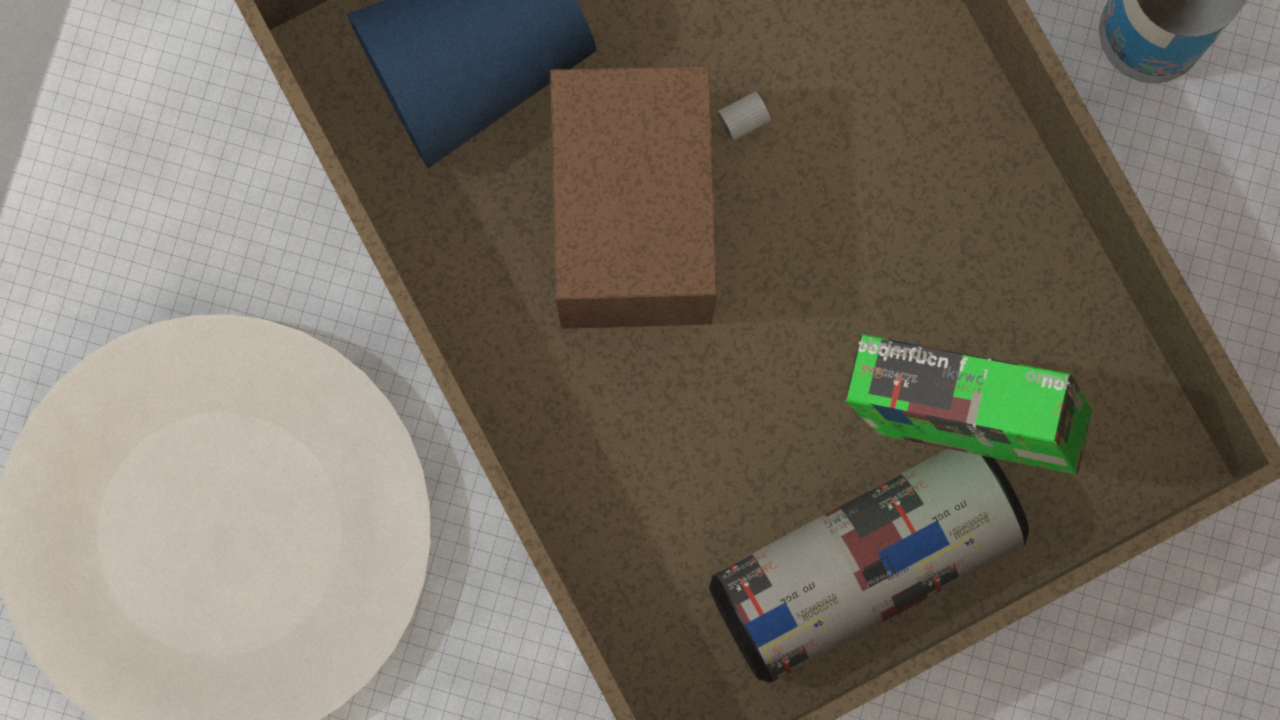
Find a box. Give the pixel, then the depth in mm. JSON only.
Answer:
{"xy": [633, 196], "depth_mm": 1170}

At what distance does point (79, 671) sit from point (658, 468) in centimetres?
26.9

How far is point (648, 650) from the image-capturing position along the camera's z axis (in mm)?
1233

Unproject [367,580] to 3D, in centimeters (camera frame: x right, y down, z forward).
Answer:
(-12.0, 9.7, 122.8)

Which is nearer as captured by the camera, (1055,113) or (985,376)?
(985,376)

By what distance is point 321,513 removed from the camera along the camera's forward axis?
123.9 centimetres

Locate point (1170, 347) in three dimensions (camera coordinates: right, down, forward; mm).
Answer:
(235, -6, 1231)

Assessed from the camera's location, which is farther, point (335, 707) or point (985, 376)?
point (335, 707)

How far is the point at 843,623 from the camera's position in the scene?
118.9cm

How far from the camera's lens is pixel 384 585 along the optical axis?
1.22 m

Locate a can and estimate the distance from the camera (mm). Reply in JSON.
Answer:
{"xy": [868, 560], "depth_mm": 1185}

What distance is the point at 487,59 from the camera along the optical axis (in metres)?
1.20

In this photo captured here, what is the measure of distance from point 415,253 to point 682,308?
0.441ft

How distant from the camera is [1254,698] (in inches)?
48.55

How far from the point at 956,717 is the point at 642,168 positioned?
0.28 metres

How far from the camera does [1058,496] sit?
1242 millimetres

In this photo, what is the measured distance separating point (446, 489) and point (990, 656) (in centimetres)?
25.3

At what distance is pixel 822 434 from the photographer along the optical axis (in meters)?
1.25
